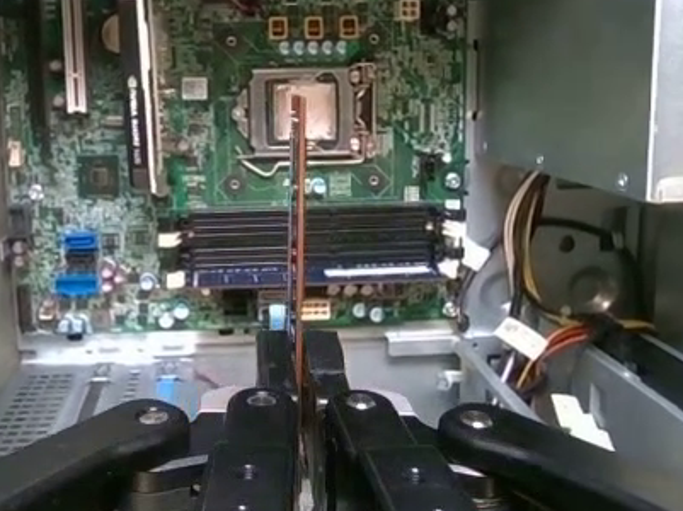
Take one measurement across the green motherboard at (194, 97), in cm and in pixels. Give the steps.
True size ≈ 24.5 cm
Edges: (1, 104), (464, 88)
Apparent size = √((464 − 1)² + (104 − 88)²) = 463 px
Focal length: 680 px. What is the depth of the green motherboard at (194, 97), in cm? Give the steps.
Depth = focal length × true size ÷ apparent size = 680 × 24.5 ÷ 463 = 36.0 cm
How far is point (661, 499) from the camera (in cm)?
8.5
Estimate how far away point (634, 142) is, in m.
0.23
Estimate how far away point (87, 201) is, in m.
0.36
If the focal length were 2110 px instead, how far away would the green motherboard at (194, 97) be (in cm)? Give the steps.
Depth = focal length × true size ÷ apparent size = 2110 × 24.5 ÷ 463 = 111.7 cm
